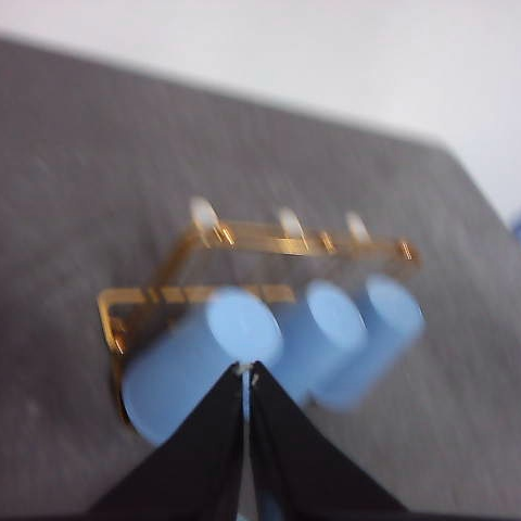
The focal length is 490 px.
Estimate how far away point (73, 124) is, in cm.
57.9
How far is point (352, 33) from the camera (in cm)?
79.6
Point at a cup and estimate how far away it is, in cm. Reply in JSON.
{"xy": [231, 330], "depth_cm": 31.0}
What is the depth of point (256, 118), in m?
0.80
